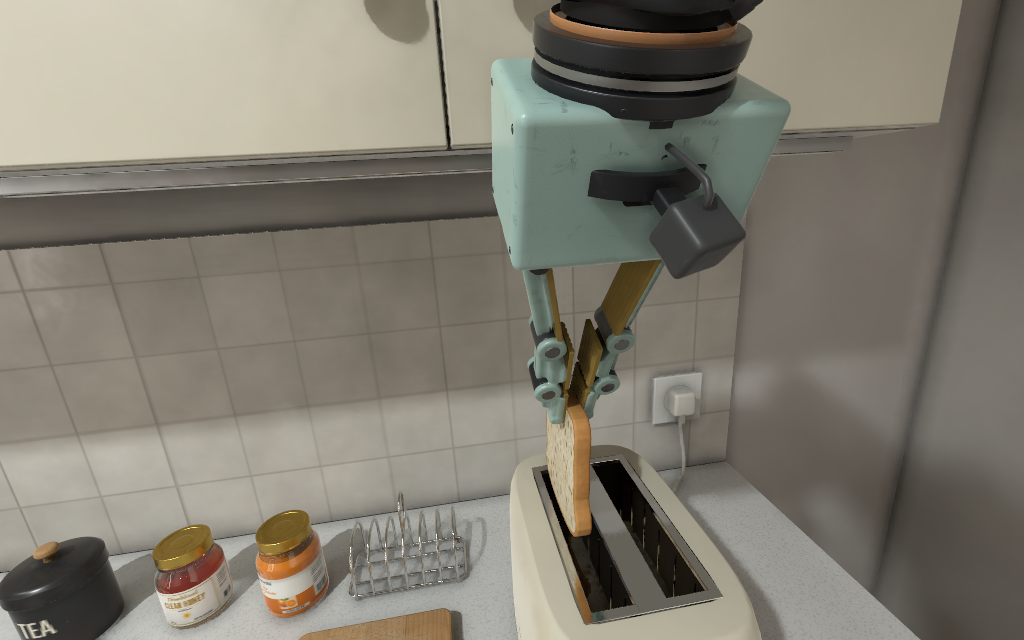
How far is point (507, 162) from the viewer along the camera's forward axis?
0.196m

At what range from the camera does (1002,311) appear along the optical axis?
0.680m

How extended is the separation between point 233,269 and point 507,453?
1.553ft

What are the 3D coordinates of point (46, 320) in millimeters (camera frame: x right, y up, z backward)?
(-587, -1, -545)

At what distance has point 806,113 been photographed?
0.334 meters

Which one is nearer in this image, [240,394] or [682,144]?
[682,144]

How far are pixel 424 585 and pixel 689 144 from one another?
1.907 ft

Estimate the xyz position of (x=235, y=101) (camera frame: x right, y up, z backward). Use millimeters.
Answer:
(-176, 139, -274)

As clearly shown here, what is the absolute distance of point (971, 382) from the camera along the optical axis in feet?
2.397

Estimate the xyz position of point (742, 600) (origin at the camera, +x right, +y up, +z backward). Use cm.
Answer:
(16.4, -19.9, -30.7)

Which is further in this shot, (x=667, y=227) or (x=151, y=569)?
(x=151, y=569)

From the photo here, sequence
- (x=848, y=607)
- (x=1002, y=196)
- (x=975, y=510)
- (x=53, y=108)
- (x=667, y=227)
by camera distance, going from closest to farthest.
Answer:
(x=667, y=227)
(x=53, y=108)
(x=848, y=607)
(x=1002, y=196)
(x=975, y=510)

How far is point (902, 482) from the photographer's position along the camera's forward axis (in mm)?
864

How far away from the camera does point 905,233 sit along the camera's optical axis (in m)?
0.724

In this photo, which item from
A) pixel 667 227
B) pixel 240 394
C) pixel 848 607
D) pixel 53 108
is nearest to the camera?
pixel 667 227

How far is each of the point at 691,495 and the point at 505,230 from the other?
63.8cm

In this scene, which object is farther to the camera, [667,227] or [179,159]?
[179,159]

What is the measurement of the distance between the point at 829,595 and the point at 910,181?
2.104ft

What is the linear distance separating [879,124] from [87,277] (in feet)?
2.798

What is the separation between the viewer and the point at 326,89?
28.0 centimetres

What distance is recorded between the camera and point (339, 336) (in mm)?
607

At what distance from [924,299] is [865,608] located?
562mm

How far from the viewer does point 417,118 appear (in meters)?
0.293
